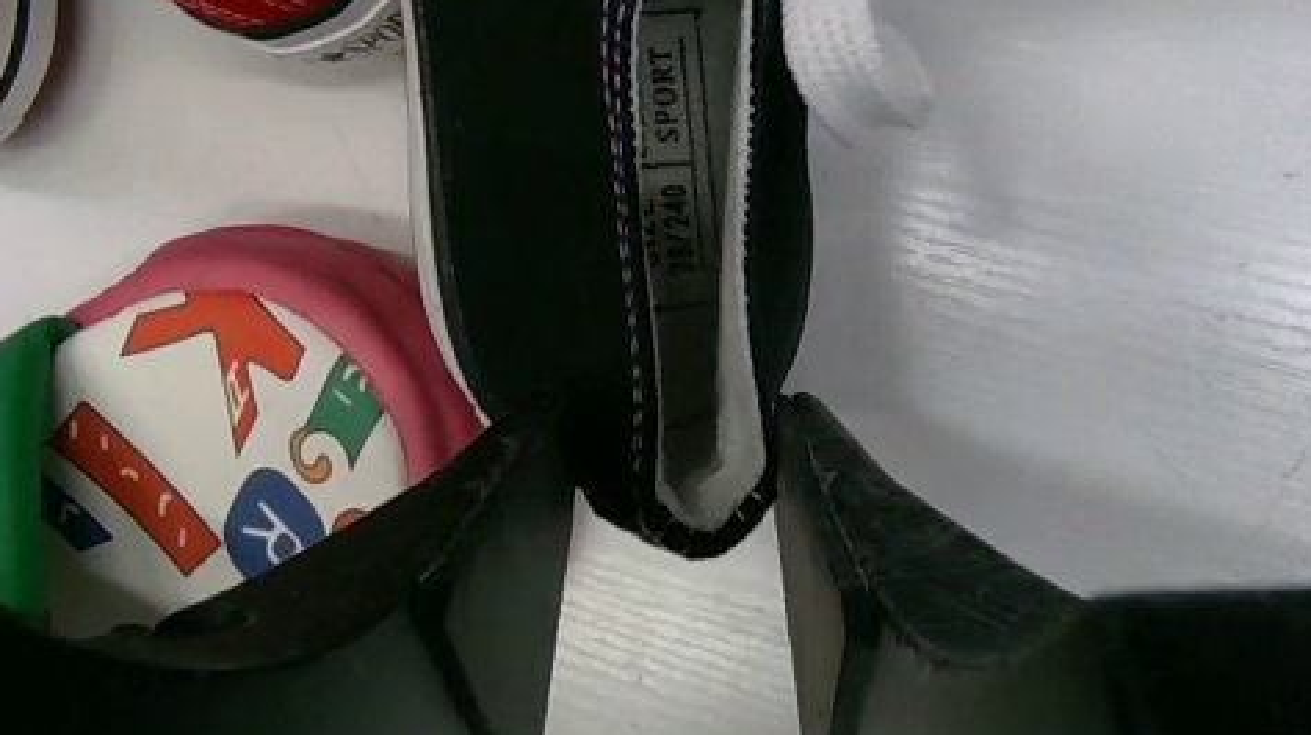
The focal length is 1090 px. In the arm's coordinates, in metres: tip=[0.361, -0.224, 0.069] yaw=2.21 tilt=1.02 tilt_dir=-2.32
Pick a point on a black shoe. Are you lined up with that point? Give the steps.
Black shoe: pixel (607, 103)
Where the gripper would land if lowered straight down: (673, 415)
Error right in the image ≈ -0.004 m
Error up in the image ≈ 0.040 m
Image right, in the arm's axes = (cos(yaw), sin(yaw)) = (cos(2.21), sin(2.21)) = (-0.597, 0.803)
Image up, in the arm's axes = (-sin(yaw), cos(yaw)) = (-0.803, -0.597)
Move = error right × image right + error up × image up = -0.004 × (-0.597, 0.803) + 0.040 × (-0.803, -0.597) = (-0.030, -0.027) m
Target = tip + move = (0.361, -0.224) + (-0.030, -0.027) = (0.331, -0.251) m
Length of the move = √((-0.030)² + (-0.027)²) = 0.040 m
Lined up (within 0.02 m)? 0.040 ≥ 0.02, so no
